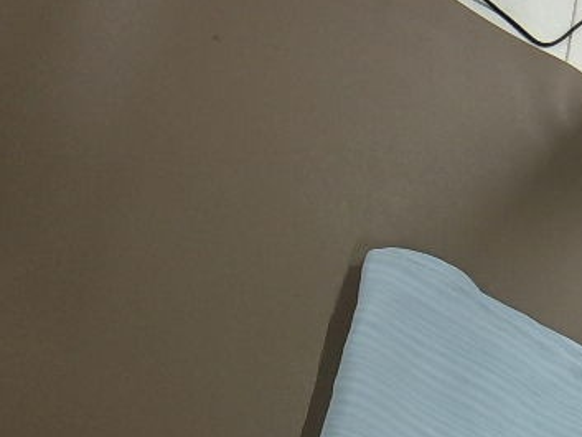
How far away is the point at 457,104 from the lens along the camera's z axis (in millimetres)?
454

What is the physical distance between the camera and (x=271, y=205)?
37.9cm

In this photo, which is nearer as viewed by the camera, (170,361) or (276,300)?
(170,361)

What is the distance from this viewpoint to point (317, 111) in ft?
1.349

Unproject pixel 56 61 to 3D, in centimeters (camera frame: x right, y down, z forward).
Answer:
(-10.3, -6.9, 36.2)

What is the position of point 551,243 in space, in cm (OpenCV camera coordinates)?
(15.5, 1.4, 44.5)

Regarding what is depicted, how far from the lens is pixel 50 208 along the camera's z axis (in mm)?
336

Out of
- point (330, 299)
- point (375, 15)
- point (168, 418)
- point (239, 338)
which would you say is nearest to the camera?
point (168, 418)

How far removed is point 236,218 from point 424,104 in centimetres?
14.2

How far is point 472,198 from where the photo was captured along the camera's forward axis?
433 millimetres

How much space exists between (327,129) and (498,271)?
0.405ft

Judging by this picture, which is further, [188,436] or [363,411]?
[363,411]

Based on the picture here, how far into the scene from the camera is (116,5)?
1.265ft

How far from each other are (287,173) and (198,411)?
0.127 meters

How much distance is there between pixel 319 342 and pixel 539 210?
0.175m

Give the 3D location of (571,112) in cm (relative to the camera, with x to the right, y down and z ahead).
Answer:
(18.2, -6.9, 49.2)

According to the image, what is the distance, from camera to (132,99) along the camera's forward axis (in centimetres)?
37.0

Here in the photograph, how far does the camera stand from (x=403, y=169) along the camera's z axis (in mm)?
420

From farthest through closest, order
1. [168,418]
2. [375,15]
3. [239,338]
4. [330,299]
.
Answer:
1. [375,15]
2. [330,299]
3. [239,338]
4. [168,418]

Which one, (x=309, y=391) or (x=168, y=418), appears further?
(x=309, y=391)

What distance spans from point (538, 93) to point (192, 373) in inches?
11.51

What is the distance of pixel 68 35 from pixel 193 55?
0.190ft

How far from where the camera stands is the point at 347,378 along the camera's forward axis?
0.359m
